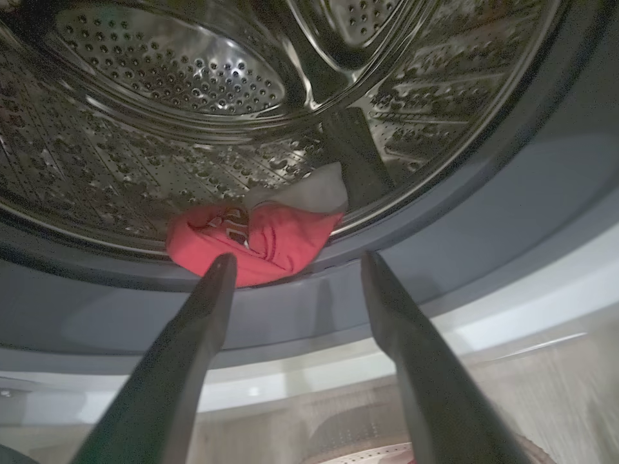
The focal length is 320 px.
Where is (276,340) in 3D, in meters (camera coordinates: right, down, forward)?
(-0.023, 0.079, 0.227)

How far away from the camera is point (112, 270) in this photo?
0.247 meters

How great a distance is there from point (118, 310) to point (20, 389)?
81mm

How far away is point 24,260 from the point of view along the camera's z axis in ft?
0.729

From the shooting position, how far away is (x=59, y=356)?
20.2 centimetres

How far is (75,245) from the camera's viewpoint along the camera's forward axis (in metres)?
0.237

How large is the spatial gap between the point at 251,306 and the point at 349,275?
0.254ft

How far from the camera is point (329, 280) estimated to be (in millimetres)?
226

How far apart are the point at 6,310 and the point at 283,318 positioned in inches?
7.22

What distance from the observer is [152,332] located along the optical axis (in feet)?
0.764

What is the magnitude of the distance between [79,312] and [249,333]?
0.125 metres

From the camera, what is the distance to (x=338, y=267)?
22.7cm

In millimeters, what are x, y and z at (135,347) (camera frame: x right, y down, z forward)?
(-127, 84, 225)

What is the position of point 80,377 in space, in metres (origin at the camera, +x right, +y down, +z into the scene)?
(-0.160, 0.102, 0.211)

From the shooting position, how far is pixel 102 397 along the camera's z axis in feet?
0.829

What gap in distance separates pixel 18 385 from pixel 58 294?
2.49 inches

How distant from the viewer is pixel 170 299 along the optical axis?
25.0 cm

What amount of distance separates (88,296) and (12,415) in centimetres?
11.8
